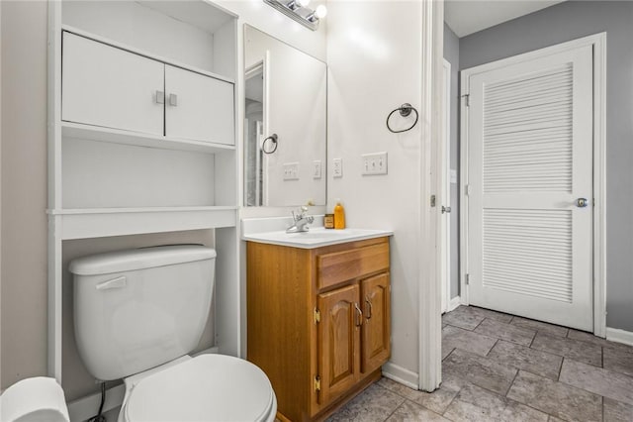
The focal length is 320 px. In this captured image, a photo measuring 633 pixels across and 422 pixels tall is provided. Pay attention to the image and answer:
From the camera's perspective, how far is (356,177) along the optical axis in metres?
1.93

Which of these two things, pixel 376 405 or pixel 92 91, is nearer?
pixel 92 91

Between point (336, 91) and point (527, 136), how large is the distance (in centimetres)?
173

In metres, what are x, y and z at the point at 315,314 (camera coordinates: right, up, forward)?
(-0.01, -0.42, 1.33)

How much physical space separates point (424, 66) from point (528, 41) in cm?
173

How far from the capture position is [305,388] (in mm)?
1331

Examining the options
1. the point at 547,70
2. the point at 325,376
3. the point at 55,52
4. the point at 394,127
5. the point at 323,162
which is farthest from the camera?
the point at 547,70

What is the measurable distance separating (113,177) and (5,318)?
573 millimetres

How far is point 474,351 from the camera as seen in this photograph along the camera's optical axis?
6.98ft

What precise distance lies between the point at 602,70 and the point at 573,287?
160 cm

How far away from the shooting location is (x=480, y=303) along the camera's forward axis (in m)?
2.97

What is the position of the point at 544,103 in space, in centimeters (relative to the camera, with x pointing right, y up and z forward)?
(182, 85, 259)

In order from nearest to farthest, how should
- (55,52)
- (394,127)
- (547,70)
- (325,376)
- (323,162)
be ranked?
(55,52), (325,376), (394,127), (323,162), (547,70)

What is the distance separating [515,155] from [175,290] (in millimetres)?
2765

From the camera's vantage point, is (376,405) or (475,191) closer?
(376,405)

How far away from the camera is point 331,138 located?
2.06 m

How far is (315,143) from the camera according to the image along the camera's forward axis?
2033mm

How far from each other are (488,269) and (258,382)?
2571 mm

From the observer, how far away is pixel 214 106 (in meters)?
1.35

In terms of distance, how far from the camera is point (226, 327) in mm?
1495

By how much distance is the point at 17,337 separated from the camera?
1.07 m

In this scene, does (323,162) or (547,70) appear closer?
(323,162)

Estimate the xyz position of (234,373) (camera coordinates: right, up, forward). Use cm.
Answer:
(-26, -52, 104)
